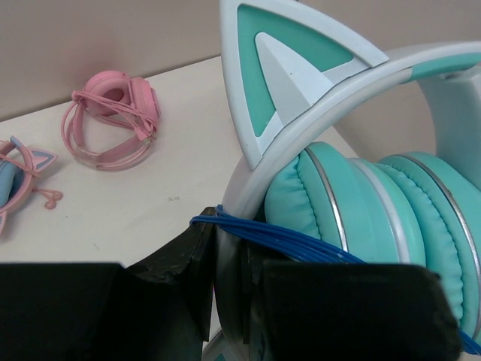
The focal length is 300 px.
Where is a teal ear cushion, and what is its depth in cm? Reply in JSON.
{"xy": [297, 206], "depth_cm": 9.0}
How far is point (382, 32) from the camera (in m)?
0.726
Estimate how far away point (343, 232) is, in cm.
8.5
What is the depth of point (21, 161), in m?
0.527
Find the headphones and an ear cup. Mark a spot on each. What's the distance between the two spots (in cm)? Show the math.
Headphones: pixel (110, 94), depth ≈ 60.5 cm
Ear cup: pixel (452, 257), depth ≈ 9.3 cm
Difference in the image plane ≈ 39.4 cm
Depth difference = 60.5 − 9.3 = 51.2 cm
Distance = √(difference in the image plane² + depth difference²) = √(39.4² + 51.2²) = 64.6 cm
